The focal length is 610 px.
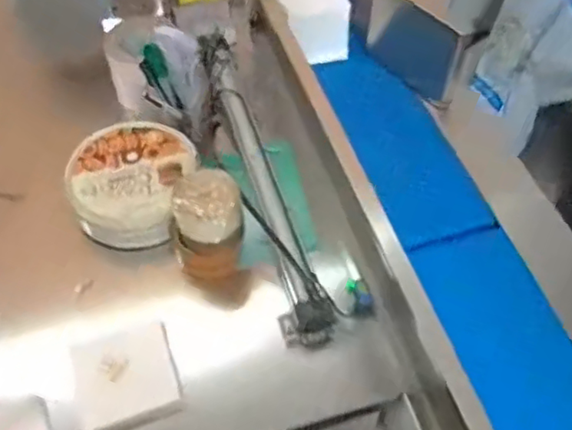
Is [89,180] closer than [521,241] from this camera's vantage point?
Yes

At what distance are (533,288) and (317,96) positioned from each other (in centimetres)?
38.8

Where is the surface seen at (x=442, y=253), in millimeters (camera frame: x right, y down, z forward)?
(233, 57, 908)

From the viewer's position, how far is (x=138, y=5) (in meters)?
1.08

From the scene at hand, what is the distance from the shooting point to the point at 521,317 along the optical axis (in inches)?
32.69

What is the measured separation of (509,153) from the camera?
5.916 feet

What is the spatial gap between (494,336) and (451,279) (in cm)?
9.9

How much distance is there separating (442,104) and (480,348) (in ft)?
1.33

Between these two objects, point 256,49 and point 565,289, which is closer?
point 256,49

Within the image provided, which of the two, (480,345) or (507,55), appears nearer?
(480,345)

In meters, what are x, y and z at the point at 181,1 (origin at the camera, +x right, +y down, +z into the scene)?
(-0.191, -0.390, 1.099)

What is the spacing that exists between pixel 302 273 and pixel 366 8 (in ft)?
1.72

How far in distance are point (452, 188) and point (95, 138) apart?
0.54 metres

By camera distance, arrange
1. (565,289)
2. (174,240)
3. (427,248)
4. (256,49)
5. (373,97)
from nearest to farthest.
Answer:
(174,240) → (427,248) → (373,97) → (256,49) → (565,289)

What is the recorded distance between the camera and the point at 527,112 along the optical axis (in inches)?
68.36

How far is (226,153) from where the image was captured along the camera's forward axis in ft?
3.19

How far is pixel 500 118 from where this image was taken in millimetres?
1784

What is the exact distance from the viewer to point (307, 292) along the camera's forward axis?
2.433ft

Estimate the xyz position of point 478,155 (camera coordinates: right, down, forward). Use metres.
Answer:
(0.581, -0.179, 1.836)

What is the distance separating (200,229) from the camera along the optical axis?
0.71m

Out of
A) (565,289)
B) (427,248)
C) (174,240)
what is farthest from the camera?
(565,289)

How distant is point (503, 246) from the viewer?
2.816 feet

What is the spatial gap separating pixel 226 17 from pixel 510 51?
96.1 centimetres
